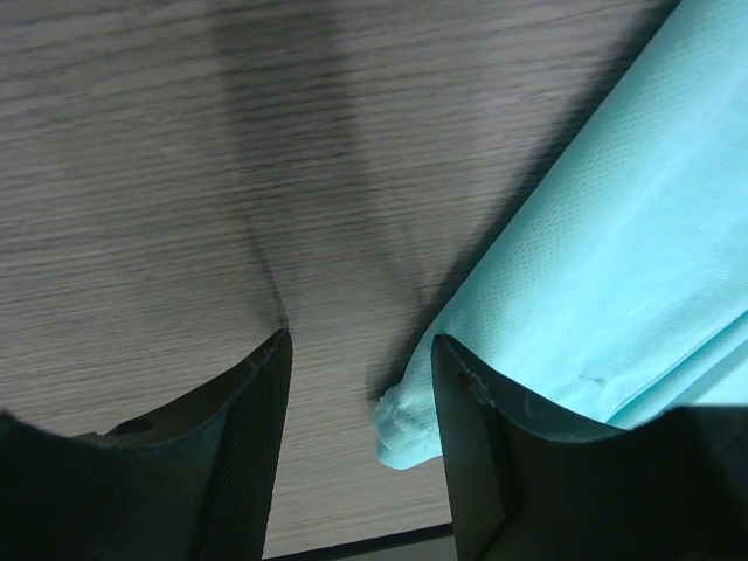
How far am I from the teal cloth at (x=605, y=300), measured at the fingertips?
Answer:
8.3 centimetres
